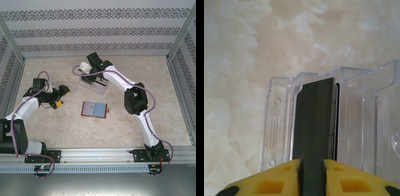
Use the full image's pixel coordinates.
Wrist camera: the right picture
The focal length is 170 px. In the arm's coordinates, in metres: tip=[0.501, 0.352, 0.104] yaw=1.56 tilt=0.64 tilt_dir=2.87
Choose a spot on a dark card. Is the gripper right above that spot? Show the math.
Dark card: pixel (314, 119)
Going straight down, the gripper lands at: (304, 159)
Gap right in the picture ≈ 0.007 m
Gap up in the picture ≈ 0.028 m
Picture right, in the arm's axes = (cos(yaw), sin(yaw)) = (cos(1.56), sin(1.56)) = (0.011, 1.000)
Picture up, in the arm's axes = (-sin(yaw), cos(yaw)) = (-1.000, 0.011)
Move = gap right × picture right + gap up × picture up = 0.007 × (0.011, 1.000) + 0.028 × (-1.000, 0.011) = (-0.028, 0.007) m
Goal = tip + move = (0.501, 0.352) + (-0.028, 0.007) = (0.473, 0.359) m
Distance to move = √((-0.028)² + 0.007²) = 0.029 m
Lined up (within 0.02 m)? 0.029 ≥ 0.02, so no
